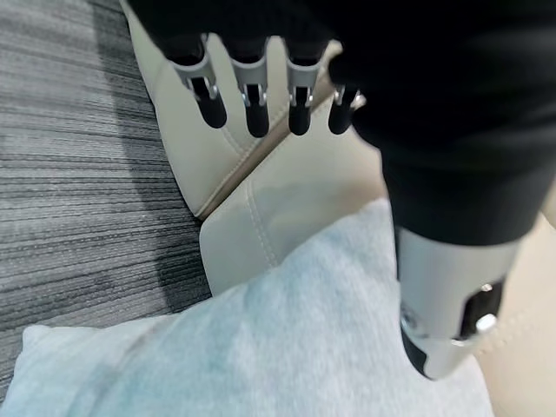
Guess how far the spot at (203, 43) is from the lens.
11.5 cm.
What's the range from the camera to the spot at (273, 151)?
28.6 cm.
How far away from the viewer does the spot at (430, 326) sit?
7.2 cm.
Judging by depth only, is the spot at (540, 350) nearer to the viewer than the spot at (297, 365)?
No.
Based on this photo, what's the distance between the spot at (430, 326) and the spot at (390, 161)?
4.6 cm.
